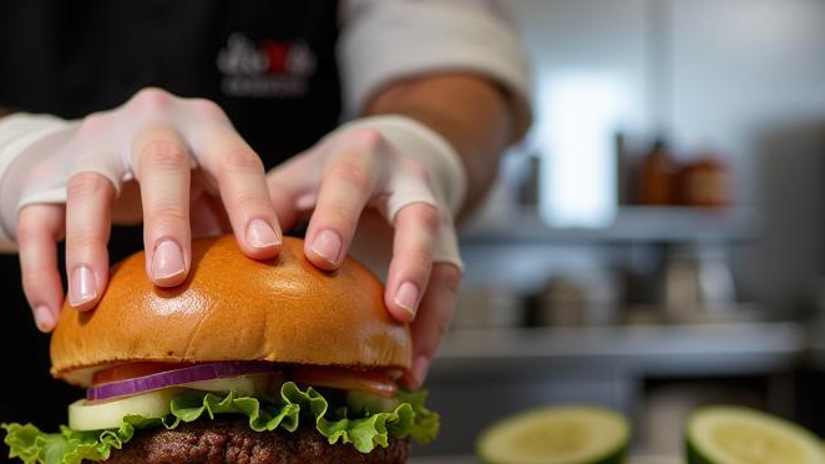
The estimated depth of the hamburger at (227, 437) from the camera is 0.646 m.
